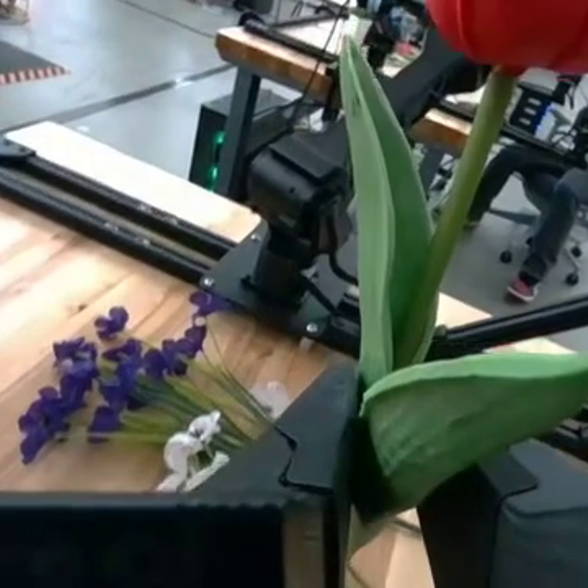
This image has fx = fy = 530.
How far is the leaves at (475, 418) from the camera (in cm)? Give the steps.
Real size ~ 1.4 cm
Edge pixels: (443, 360), (493, 451)
Apparent size = sqrt((493 - 443)**2 + (451 - 360)**2) = 104 px
Depth = focal length * real size / apparent size = 530 * 1.4 / 104 = 7.1 cm
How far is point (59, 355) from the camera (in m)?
0.402
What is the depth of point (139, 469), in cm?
35.8
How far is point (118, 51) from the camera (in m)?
3.670
